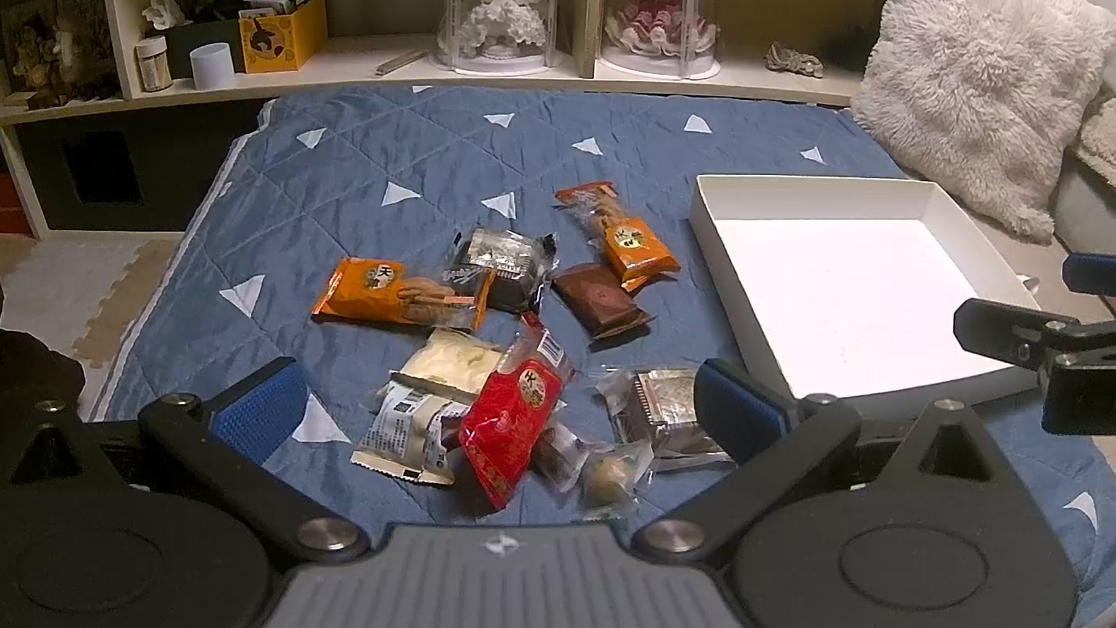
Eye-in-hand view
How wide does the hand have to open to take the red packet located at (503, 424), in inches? 1.7 in.
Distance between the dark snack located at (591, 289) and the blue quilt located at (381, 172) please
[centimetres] 25.2 cm.
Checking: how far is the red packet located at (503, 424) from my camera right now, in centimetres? 31.4 cm.
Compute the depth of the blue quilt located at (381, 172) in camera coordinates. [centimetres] 59.0 cm.
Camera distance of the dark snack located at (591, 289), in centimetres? 46.9 cm.
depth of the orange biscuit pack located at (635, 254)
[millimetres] 484 mm.
